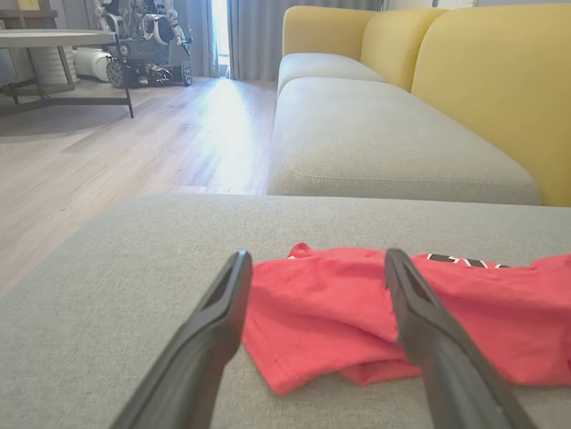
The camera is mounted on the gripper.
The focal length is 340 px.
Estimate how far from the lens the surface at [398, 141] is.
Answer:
74.2 centimeters
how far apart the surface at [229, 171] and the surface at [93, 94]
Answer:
190.0 centimeters
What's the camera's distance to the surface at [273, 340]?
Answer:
23.5 centimeters
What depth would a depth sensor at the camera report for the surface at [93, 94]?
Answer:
274.0 centimeters
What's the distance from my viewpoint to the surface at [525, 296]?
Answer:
21.8 centimeters
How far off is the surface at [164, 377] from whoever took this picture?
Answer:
6.4 centimeters
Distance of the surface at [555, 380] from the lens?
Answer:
20.0 centimeters
